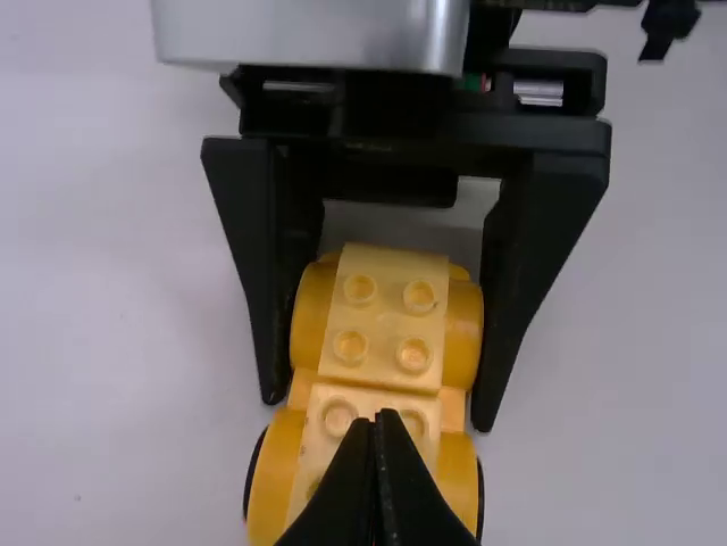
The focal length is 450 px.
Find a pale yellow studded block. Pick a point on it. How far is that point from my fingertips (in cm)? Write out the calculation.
Where the fingertips would meet: at (375, 438), depth ≈ 9.5 cm
Pale yellow studded block: at (384, 330), depth ≈ 11.7 cm
Forward = object depth - fingertip depth = 11.7 - 9.5 = 2.2 cm
Right of the fingertips ≈ 0.2 cm
Down from the fingertips ≈ -2.0 cm
Total distance = sqrt(forward^2 + right^2 + down^2) = sqrt(2.2^2 + 0.2^2 + (-2.0)^2) = 3.0 cm
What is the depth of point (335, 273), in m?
0.129
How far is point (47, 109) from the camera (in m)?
0.211
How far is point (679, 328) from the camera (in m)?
0.165
